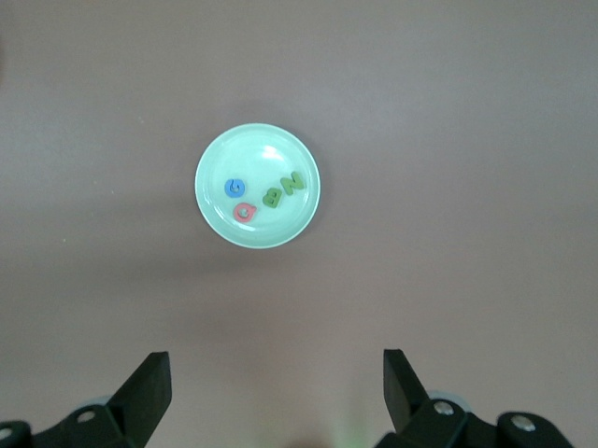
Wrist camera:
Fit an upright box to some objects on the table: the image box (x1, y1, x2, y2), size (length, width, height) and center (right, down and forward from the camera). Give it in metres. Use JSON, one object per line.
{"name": "mint green plate", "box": [195, 123, 320, 248], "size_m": [0.194, 0.193, 0.020], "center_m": [-0.066, -0.061, 0.591]}

